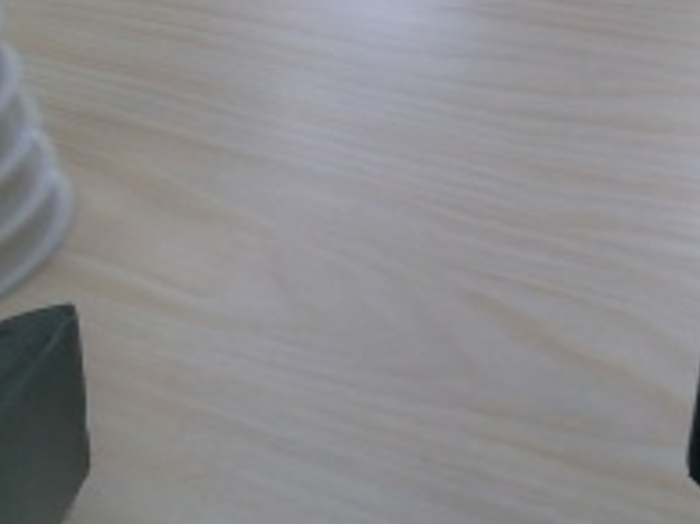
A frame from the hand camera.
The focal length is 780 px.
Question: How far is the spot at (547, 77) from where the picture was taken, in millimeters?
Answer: About 272 mm.

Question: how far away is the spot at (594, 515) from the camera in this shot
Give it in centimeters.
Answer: Roughly 15.4 cm from the viewpoint.

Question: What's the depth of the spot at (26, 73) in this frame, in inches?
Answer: Roughly 11.9 in.

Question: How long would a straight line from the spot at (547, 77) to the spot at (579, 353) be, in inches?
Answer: Around 4.8 in, point to point.

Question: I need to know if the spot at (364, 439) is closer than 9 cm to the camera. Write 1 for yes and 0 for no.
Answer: 0

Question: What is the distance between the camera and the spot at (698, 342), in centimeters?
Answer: About 18.4 cm.

